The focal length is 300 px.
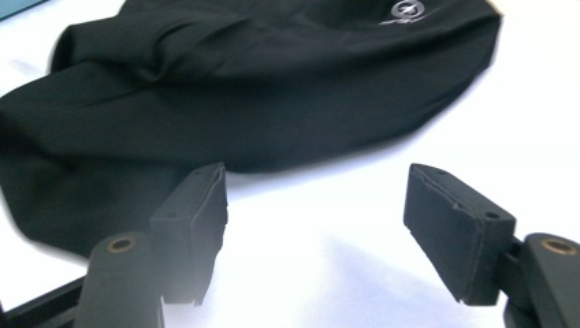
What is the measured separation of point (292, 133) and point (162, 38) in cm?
9.5

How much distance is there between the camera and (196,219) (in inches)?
2.80

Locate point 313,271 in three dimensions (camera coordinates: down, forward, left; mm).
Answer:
(50, 137, -11)

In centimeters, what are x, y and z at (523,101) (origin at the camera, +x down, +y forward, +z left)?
(-4.1, 19.3, -15.3)

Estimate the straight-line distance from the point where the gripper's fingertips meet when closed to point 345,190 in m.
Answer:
0.054

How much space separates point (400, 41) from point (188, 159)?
155 millimetres

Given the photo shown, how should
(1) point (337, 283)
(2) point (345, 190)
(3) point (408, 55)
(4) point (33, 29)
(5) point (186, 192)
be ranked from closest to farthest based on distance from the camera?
(5) point (186, 192)
(1) point (337, 283)
(2) point (345, 190)
(3) point (408, 55)
(4) point (33, 29)

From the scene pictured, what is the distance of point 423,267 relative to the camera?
13.5cm

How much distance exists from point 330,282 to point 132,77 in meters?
0.163

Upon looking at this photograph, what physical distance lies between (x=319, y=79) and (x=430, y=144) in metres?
0.077

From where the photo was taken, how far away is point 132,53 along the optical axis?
17.7 cm

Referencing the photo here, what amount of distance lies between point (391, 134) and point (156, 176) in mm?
140

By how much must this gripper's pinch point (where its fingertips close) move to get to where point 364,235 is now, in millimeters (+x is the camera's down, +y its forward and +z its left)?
(29, 33, -28)

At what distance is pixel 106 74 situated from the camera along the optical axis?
183 mm

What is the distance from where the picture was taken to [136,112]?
0.177 metres

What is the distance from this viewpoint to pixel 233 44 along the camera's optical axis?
17.8 cm

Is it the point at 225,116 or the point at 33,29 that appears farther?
the point at 33,29

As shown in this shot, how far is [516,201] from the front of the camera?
0.151 meters

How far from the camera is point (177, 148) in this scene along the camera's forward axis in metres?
0.173

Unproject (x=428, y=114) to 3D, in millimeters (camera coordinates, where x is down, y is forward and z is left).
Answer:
(-31, 187, -88)

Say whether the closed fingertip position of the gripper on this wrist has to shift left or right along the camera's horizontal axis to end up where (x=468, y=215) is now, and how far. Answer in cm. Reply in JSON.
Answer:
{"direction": "right", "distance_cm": 3.2}

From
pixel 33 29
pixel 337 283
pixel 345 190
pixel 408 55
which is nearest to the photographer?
pixel 337 283

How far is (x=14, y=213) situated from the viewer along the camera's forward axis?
0.513 feet

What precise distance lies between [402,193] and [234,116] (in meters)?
0.104

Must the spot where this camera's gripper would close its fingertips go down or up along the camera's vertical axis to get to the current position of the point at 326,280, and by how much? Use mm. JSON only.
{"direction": "down", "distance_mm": 46}

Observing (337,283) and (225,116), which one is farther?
(225,116)
